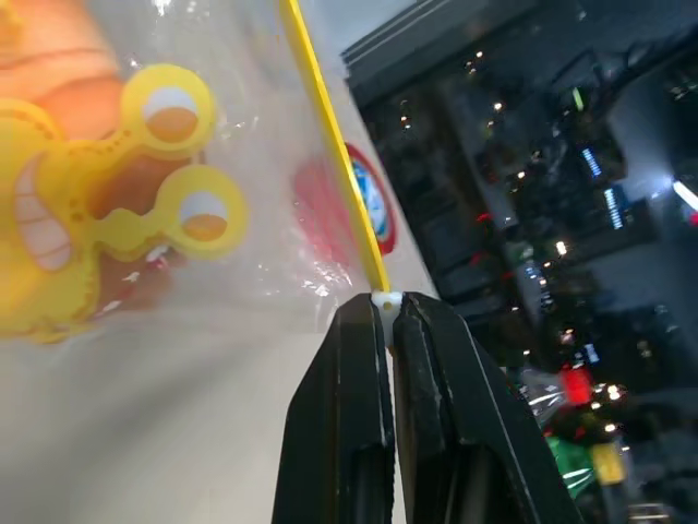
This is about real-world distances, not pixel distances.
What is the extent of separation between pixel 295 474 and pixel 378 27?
0.78m

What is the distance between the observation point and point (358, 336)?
0.08 meters

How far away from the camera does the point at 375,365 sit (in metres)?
0.07

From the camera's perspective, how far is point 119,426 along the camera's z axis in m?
0.16

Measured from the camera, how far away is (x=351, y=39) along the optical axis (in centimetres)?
72.9

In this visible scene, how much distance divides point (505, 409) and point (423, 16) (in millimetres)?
785

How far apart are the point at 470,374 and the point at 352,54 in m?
0.75

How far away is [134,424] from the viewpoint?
0.557 ft

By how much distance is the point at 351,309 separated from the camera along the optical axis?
0.09 metres

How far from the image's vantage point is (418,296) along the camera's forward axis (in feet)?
0.31

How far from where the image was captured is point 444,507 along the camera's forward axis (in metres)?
0.06

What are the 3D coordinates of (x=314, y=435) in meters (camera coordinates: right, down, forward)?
(-0.004, 0.024, 0.061)

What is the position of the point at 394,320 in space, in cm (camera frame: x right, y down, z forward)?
(1.0, 1.1, 8.9)

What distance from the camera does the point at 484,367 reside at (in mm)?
70

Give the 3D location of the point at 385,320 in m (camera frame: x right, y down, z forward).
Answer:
(0.009, 0.012, 0.090)
